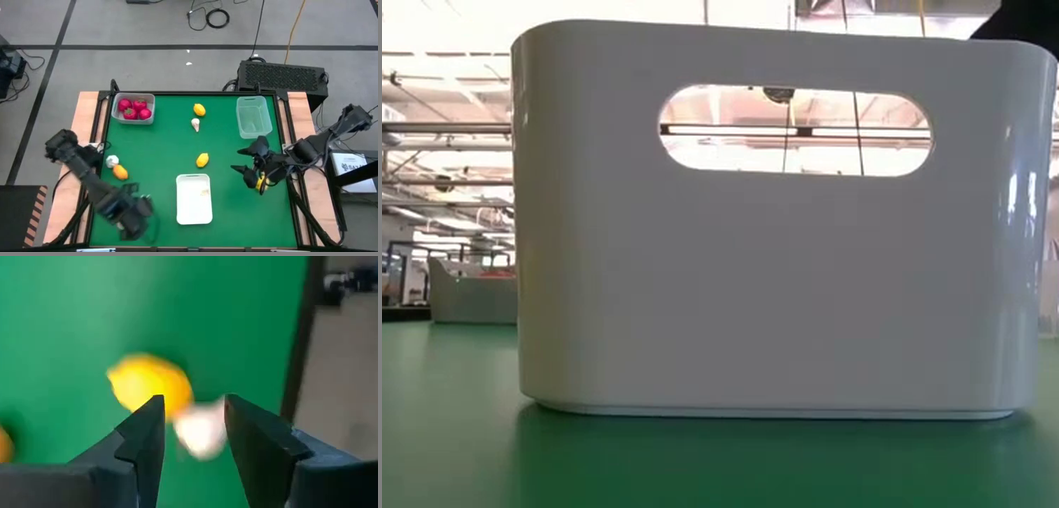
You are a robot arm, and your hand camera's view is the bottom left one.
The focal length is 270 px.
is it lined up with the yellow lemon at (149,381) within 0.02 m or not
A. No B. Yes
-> A. No
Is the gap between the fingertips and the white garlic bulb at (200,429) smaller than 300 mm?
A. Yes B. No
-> A. Yes
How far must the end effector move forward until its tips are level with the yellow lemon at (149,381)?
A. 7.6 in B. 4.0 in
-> B. 4.0 in
